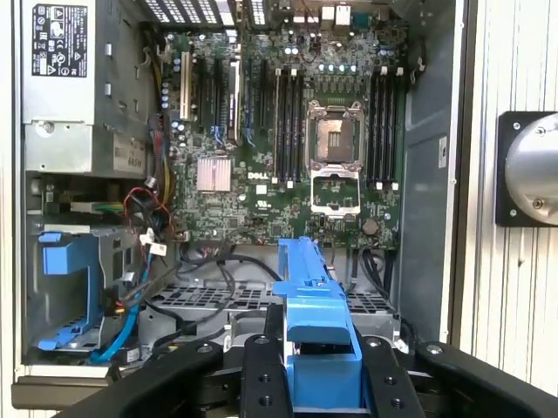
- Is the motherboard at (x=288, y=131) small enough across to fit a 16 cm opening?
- No
